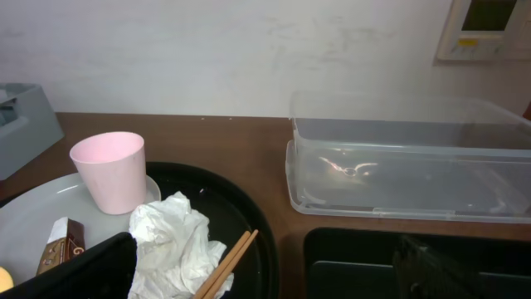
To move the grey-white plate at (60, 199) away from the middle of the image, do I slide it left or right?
left
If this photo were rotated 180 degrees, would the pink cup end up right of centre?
yes
